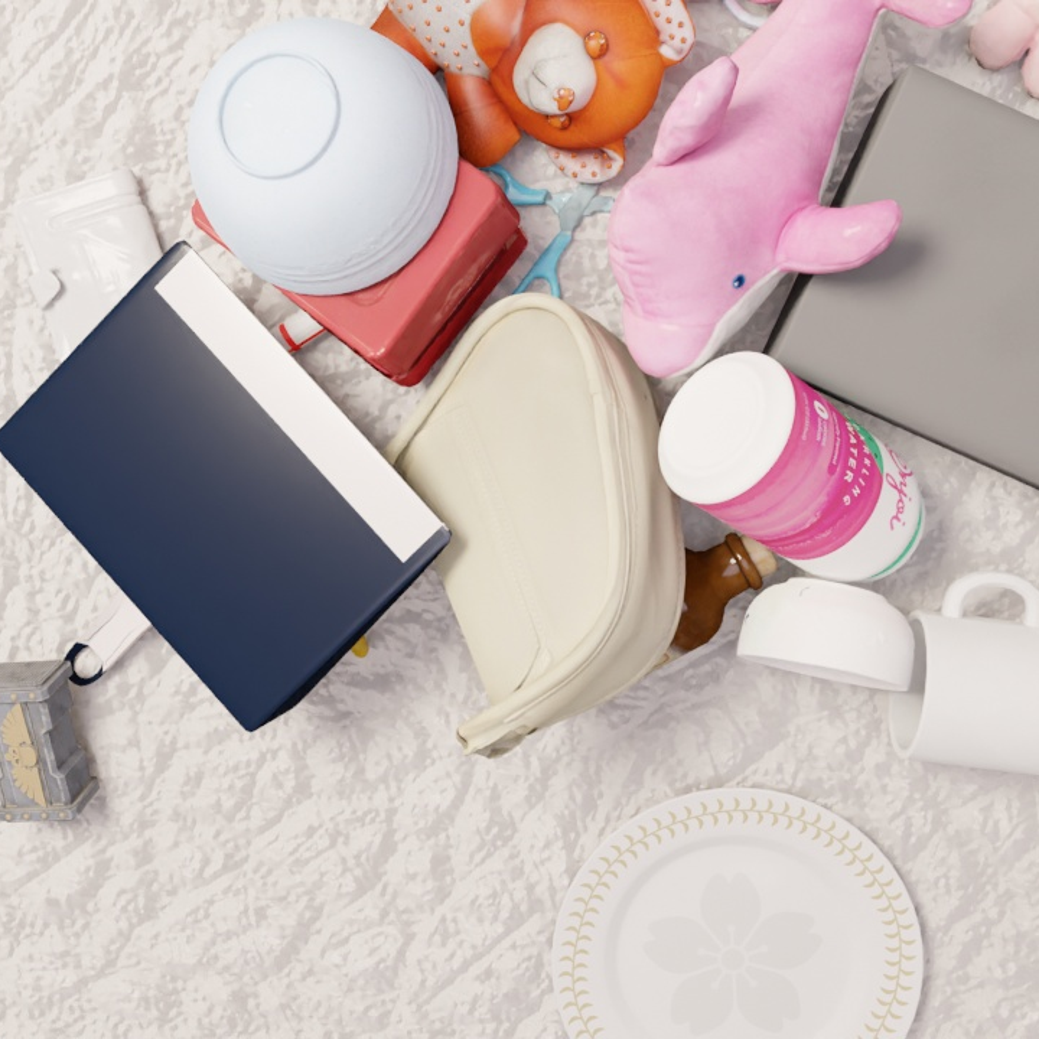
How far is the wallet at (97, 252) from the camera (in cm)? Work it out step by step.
Endpoints: (21, 201), (73, 350)
True span ≈ 9.8 cm
Apparent span = √((73 − 21)² + (350 − 201)²) = 158 px
Focal length ≈ 1320 px
Depth = focal length × true span ÷ apparent span = 1320 × 9.8 ÷ 158 = 81.9 cm
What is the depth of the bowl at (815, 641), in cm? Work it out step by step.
Endpoints: (743, 619), (915, 654)
True span ≈ 10.6 cm
Apparent span = √((915 − 743)² + (654 − 619)²) = 176 px
Depth = focal length × true span ÷ apparent span = 1320 × 10.6 ÷ 176 = 79.5 cm
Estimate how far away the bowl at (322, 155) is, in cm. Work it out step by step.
Endpoints: (322, 19), (322, 295)
True span ≈ 14.7 cm
Apparent span = 295 − 19 = 276 px
Depth = focal length × true span ÷ apparent span = 1320 × 14.7 ÷ 276 = 70.3 cm
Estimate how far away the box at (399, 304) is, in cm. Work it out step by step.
Endpoints: (341, 342), (498, 185)
True span ≈ 13.0 cm
Apparent span = √((498 − 341)² + (342 − 185)²) = 222 px
Depth = focal length × true span ÷ apparent span = 1320 × 13.0 ÷ 222 = 77.3 cm
